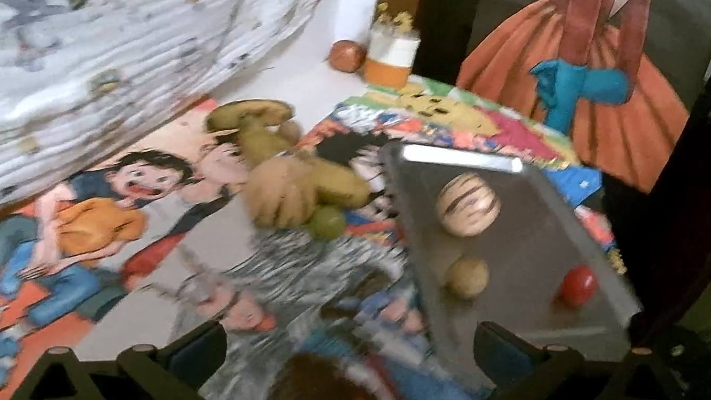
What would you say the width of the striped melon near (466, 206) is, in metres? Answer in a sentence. The span of the striped melon near (466, 206) from edge to edge is 0.052 metres.
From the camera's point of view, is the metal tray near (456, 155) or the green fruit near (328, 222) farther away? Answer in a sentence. Of the pair the green fruit near (328, 222) and the metal tray near (456, 155), the one farther out is the metal tray.
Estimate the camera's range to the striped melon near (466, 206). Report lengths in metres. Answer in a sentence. From the viewpoint of this photo, the striped melon near (466, 206) is 0.301 metres away.
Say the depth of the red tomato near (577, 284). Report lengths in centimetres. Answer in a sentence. The camera is separated from the red tomato near (577, 284) by 26.5 centimetres.
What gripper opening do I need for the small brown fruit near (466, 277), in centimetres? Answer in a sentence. For the small brown fruit near (466, 277), the width is 3.2 centimetres.
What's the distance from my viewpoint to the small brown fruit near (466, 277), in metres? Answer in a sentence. The small brown fruit near (466, 277) sits 0.258 metres from the camera.
